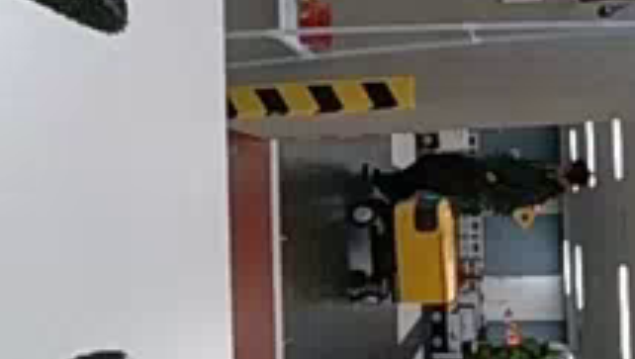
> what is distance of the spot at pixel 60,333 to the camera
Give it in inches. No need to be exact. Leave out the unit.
15
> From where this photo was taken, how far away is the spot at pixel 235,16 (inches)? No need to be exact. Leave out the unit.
90
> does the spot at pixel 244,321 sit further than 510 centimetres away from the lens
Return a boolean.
False
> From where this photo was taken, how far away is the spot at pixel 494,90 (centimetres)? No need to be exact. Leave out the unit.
205
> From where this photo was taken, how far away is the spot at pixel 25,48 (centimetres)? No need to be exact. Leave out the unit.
37
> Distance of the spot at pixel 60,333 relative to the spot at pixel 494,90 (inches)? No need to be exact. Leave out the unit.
73
